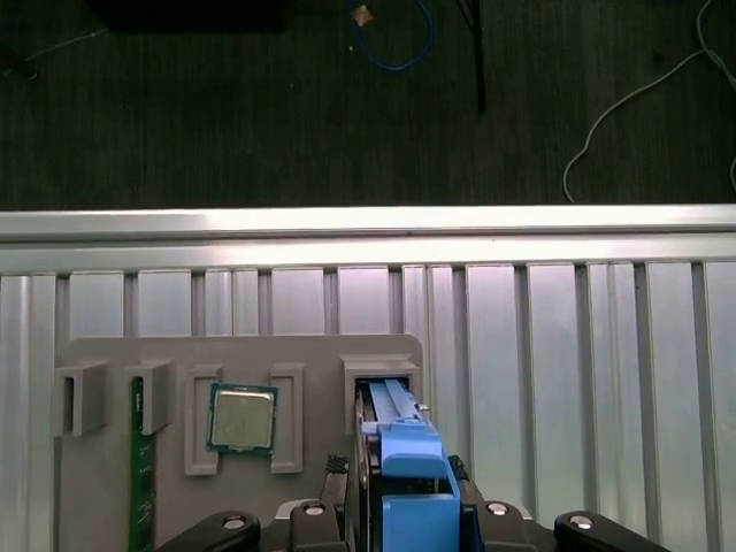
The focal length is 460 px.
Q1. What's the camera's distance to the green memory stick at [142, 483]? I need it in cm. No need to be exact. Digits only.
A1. 24

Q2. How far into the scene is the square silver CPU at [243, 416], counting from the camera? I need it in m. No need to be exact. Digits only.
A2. 0.25

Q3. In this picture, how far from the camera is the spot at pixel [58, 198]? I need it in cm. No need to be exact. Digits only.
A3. 107

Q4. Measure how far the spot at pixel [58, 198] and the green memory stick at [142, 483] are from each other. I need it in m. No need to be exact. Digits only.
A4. 1.09

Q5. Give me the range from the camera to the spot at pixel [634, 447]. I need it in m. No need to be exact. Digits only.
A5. 0.28

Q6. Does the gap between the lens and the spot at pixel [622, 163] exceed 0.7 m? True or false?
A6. true

